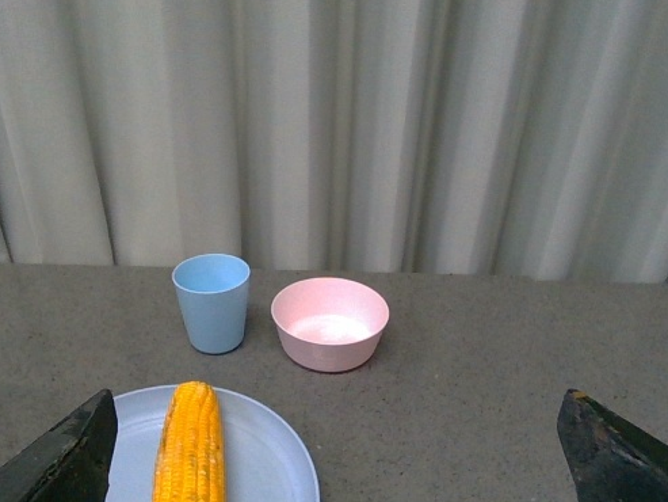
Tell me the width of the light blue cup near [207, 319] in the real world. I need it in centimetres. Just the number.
6.7

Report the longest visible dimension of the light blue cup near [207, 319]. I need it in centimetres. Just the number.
10.6

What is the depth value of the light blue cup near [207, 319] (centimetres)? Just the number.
53.2

